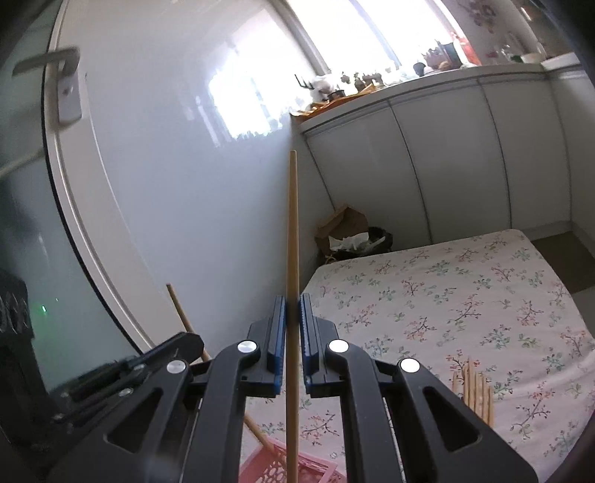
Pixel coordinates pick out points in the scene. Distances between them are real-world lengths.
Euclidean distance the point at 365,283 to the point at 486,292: 27.2 cm
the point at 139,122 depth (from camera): 35.5 cm
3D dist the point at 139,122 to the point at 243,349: 51.6 cm
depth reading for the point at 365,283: 49.8 cm
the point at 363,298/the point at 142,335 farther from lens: the point at 363,298
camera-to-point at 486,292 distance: 28.8 cm
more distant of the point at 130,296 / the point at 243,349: the point at 130,296
